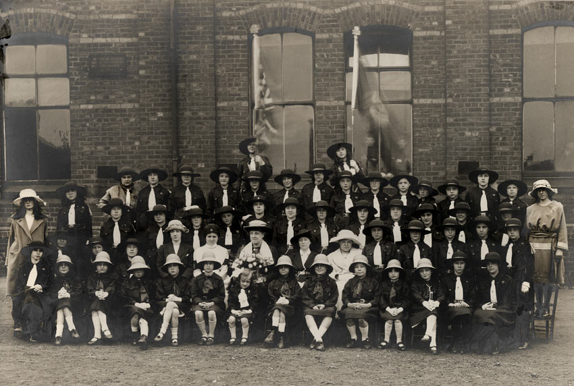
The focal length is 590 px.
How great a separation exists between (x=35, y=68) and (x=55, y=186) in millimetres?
2124

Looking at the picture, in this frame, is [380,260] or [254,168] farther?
[254,168]

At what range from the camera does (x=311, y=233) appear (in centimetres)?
750

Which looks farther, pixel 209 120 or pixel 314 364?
pixel 209 120

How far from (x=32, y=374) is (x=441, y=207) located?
5352 millimetres

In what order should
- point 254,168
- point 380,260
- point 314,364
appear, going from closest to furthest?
point 314,364, point 380,260, point 254,168

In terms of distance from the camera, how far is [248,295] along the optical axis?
6.95m

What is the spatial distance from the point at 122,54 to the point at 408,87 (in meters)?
4.92

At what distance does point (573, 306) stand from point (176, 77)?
716 cm

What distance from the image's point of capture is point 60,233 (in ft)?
24.8

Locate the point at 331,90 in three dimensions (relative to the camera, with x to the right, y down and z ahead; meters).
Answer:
(0.76, -1.74, 10.09)

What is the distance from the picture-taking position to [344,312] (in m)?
6.75

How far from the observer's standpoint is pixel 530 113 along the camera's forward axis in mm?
9992

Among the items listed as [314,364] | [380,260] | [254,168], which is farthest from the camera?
[254,168]

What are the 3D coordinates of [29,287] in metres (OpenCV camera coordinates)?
(-3.06, 1.13, 7.04)

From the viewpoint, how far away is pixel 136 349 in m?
6.62

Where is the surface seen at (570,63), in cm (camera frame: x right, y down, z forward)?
(474, -216, 992)

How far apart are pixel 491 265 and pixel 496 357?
1.02m

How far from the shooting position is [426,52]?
9.94m

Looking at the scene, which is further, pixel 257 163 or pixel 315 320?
pixel 257 163

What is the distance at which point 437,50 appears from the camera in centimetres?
991

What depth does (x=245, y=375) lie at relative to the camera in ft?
18.6

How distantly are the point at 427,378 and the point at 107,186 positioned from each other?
6699 mm
